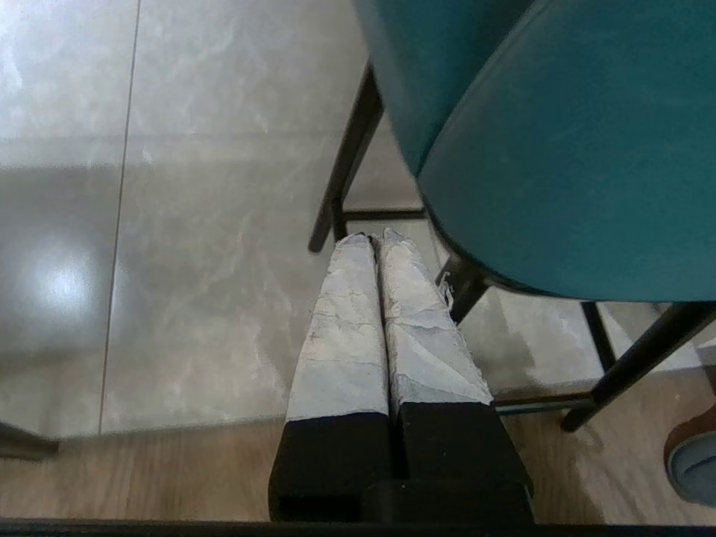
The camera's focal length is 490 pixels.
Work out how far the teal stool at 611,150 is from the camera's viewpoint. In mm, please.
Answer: Approximately 195 millimeters
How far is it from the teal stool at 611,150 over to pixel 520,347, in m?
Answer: Approximately 0.748 meters
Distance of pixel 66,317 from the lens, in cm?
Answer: Approximately 78.2 centimeters
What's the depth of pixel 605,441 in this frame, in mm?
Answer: Approximately 833 millimeters
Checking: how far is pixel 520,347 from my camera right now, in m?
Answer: Approximately 0.892 meters
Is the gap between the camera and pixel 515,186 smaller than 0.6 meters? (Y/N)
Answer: Y
